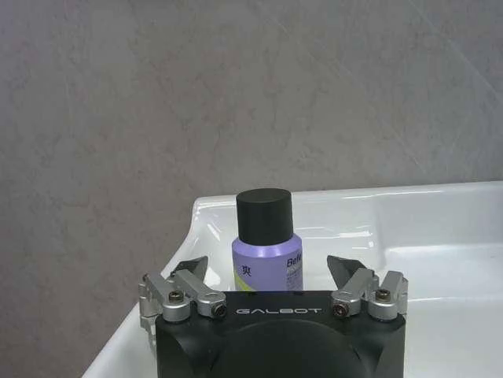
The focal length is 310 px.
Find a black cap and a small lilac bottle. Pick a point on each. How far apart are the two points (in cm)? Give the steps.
Black cap: pixel (264, 209), depth ~ 18.1 cm
Small lilac bottle: pixel (266, 248), depth ~ 18.2 cm
Difference in the image plane ~ 2.3 cm
Depth difference = 18.2 - 18.1 = 0.1 cm
Total distance = sqrt(difference in the image plane**2 + depth difference**2) = sqrt(2.3**2 + 0.1**2) = 2.3 cm
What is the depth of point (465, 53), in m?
0.334
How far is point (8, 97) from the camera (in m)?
0.394
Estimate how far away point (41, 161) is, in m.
0.413
